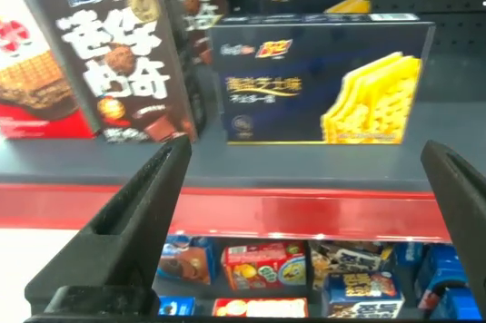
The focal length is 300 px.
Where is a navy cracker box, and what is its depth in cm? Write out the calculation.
Position in the image: (317, 71)
Endpoints: (215, 78), (419, 78)
Span in pixels = 419 − 215 = 204 px
Physical span ≈ 16.3 cm
Depth = focal length × physical span / span in pixels = 300 × 16.3 / 204 = 24.0 cm
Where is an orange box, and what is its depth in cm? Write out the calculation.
Position in the image: (262, 266)
Endpoints: (224, 269), (305, 262)
Span in pixels = √((305 − 224)² + (269 − 262)²) = 81 px
Physical span ≈ 15.3 cm
Depth = focal length × physical span / span in pixels = 300 × 15.3 / 81 = 56.7 cm
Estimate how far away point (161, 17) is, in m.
0.22
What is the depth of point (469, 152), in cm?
26.3
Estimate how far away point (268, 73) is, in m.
0.24
